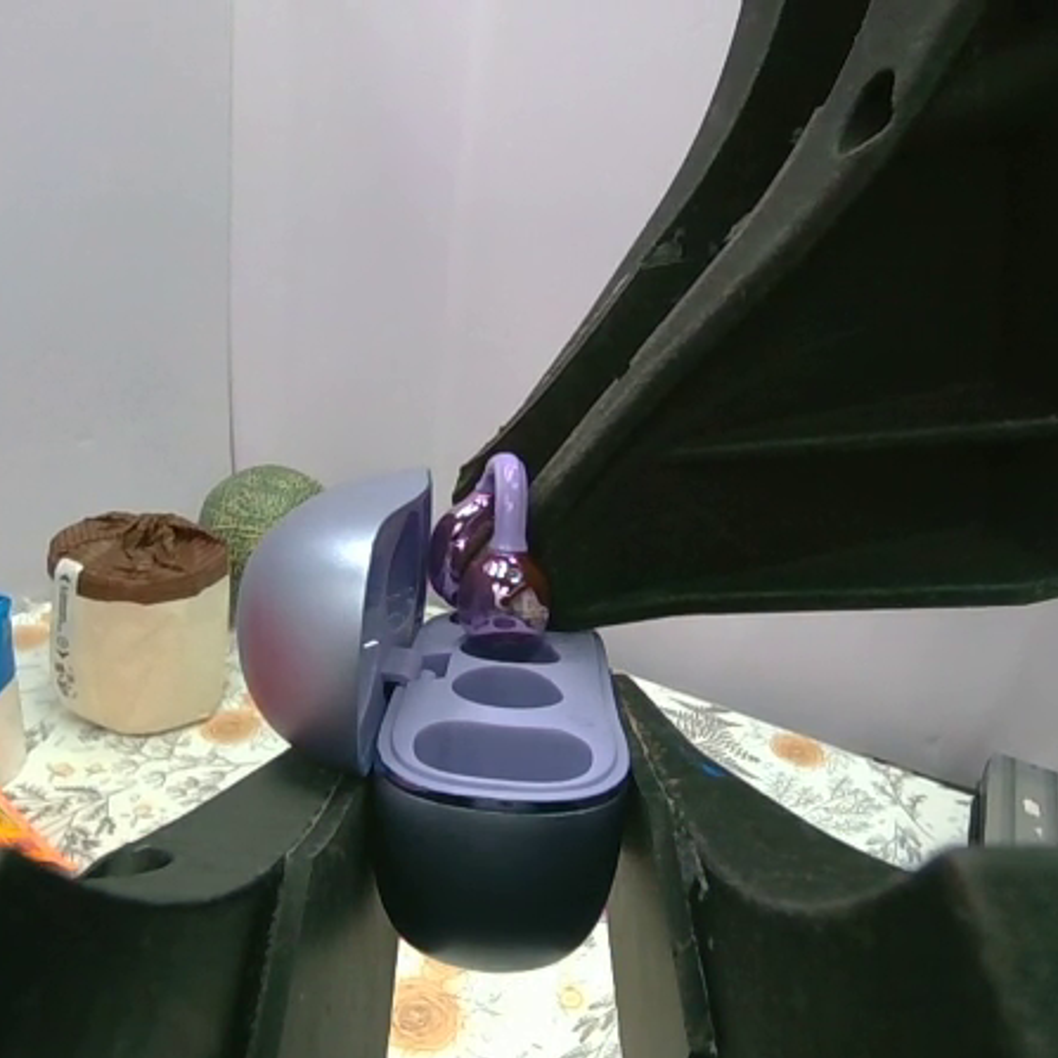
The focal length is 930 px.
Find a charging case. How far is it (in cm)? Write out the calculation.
Position in the image: (493, 758)
Endpoints: (317, 497), (590, 930)
Apparent size = sqrt((590 - 317)^2 + (930 - 497)^2) = 512 px
True size ≈ 5.3 cm
Depth = focal length * true size / apparent size = 930 * 5.3 / 512 = 9.6 cm
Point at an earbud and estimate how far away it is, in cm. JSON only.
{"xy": [502, 585], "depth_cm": 12.3}
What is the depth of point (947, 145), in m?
0.103
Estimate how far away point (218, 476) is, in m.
0.945
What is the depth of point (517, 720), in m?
0.101
